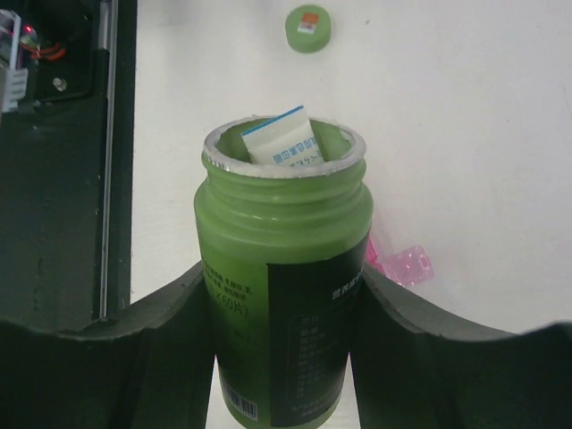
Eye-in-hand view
From the camera's viewpoint, the farther of the green bottle cap at (307, 27) and the white packet at (278, 146) is the green bottle cap.
Seen from the camera, the spot at (558, 37) lies at a depth of 34.8cm.
From the lens, the spot at (125, 113) is about 39.5cm away.
Of the spot at (523, 327) and the spot at (54, 118), the camera is farther from the spot at (54, 118).
Measured from the camera, the spot at (500, 319) is 29.5cm away.
